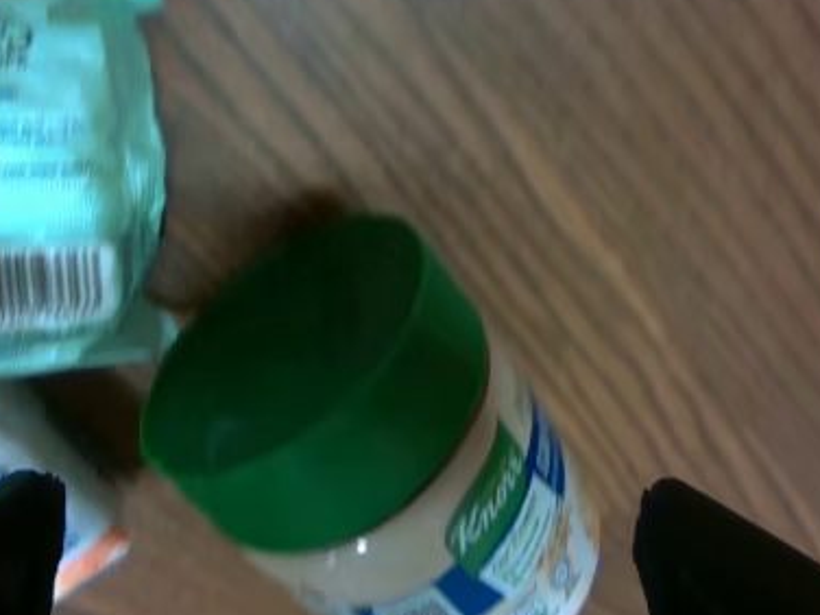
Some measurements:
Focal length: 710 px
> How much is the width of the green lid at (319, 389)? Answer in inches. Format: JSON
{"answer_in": 2.4}
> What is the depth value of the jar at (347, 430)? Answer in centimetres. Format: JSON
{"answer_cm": 11.3}
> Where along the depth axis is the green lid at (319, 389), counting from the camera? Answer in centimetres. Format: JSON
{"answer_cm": 11.8}
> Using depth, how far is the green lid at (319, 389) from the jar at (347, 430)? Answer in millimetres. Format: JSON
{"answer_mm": 9}
